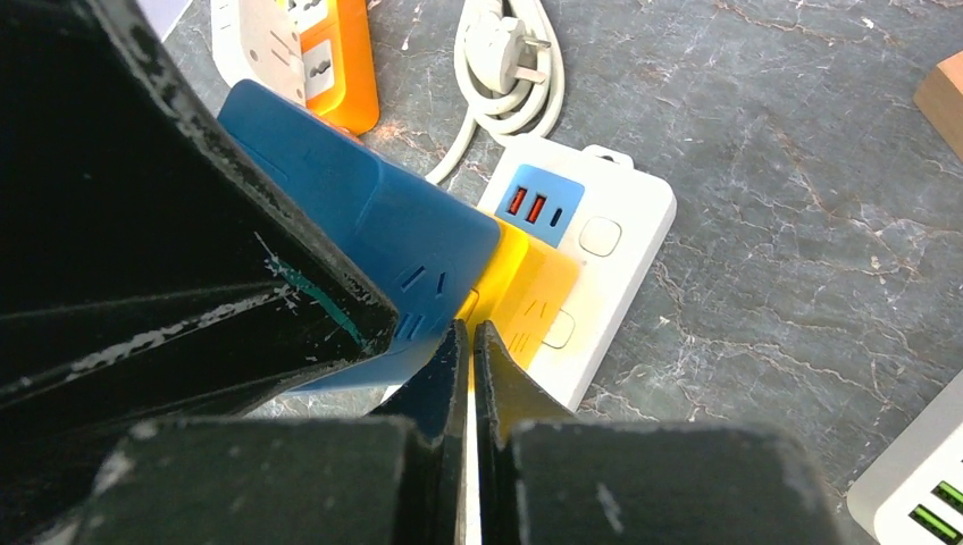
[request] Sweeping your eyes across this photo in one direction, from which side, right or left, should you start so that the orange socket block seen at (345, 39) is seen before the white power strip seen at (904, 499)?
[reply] left
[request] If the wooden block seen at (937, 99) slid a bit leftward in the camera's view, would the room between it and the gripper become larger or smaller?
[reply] smaller
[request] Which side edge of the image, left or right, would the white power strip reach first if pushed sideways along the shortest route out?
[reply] right
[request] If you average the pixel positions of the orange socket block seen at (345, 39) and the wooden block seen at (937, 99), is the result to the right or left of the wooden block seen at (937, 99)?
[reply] left
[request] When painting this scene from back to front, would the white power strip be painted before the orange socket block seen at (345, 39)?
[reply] no
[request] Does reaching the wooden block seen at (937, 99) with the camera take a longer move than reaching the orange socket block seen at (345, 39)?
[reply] no
